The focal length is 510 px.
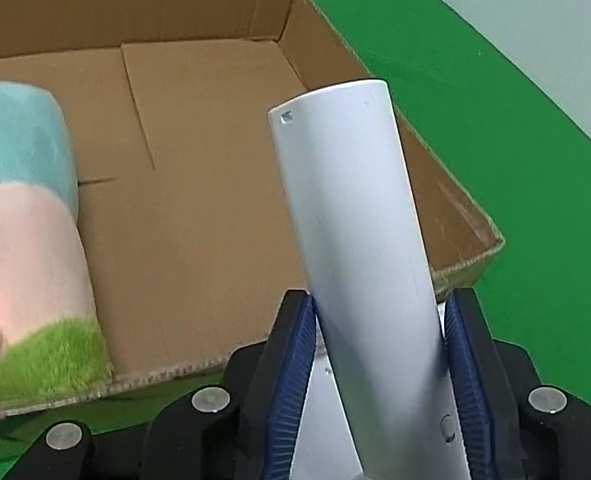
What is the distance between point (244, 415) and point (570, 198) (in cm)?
57.2

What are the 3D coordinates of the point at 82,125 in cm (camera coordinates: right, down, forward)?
(-18.5, -9.1, 39.7)

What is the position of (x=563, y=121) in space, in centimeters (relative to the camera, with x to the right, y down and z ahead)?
(39.8, -17.1, 66.0)

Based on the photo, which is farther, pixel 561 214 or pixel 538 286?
pixel 561 214

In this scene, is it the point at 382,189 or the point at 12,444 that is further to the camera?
the point at 12,444

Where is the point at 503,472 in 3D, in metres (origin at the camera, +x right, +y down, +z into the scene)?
(0.030, 0.037, 0.067)

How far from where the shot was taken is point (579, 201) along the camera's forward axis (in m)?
0.54

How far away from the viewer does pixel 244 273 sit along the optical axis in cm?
35.6

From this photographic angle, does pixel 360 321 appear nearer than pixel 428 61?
Yes

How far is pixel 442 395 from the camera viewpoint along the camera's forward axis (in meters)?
0.12

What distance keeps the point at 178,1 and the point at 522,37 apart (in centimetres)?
57.0

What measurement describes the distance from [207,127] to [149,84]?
7.7 cm

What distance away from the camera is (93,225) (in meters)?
0.34

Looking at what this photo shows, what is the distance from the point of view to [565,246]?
18.81 inches

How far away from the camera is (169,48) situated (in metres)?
0.49

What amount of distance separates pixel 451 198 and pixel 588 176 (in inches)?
13.92

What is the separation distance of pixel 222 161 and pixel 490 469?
371 mm

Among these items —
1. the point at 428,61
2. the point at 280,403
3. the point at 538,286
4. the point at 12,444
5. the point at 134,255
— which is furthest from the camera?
the point at 428,61

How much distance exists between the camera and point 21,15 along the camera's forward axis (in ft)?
1.29

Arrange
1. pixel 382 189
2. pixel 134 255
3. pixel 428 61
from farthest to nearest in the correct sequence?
pixel 428 61 → pixel 134 255 → pixel 382 189

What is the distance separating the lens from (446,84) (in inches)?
24.51

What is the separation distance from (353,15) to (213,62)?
29.2cm

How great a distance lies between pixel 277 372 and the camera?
9.2 cm
